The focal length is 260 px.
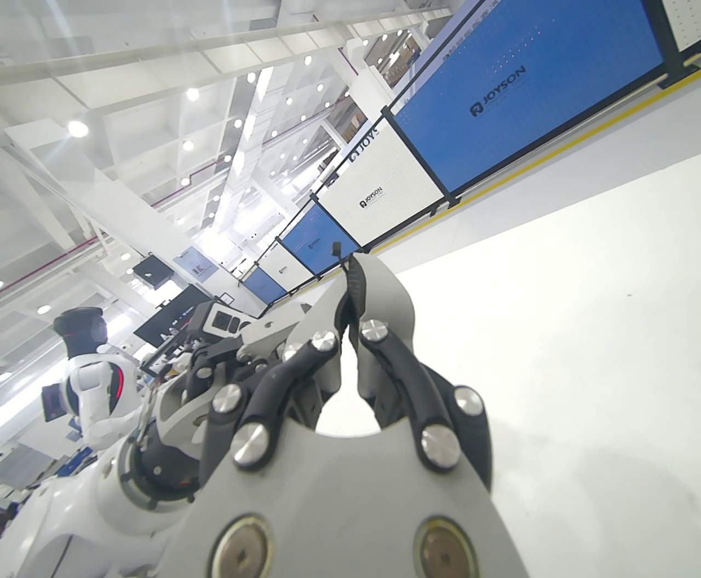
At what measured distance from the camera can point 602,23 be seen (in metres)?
1.380

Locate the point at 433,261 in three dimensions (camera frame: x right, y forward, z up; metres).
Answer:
(0.202, 0.624, 0.040)

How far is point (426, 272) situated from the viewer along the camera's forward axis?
61.0 cm

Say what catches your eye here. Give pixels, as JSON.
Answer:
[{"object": "thin black zip tie", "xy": [335, 249]}]

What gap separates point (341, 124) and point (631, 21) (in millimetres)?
7580

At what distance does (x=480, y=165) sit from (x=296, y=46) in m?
6.449

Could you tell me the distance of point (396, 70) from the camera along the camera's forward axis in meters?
7.503

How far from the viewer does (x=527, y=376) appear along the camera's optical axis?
28.1cm

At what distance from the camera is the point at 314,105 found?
7501 millimetres

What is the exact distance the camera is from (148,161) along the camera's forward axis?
5.338 metres

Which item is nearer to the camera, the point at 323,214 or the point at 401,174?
the point at 401,174

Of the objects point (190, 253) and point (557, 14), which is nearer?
point (557, 14)

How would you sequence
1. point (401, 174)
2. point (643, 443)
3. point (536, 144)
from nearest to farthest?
1. point (643, 443)
2. point (536, 144)
3. point (401, 174)

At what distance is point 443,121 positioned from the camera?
6.650 ft

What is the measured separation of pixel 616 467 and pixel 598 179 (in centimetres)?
174.2

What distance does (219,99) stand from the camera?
5651mm

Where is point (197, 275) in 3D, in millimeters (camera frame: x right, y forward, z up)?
(-3152, 4940, 43)

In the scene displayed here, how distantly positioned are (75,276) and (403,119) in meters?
7.214
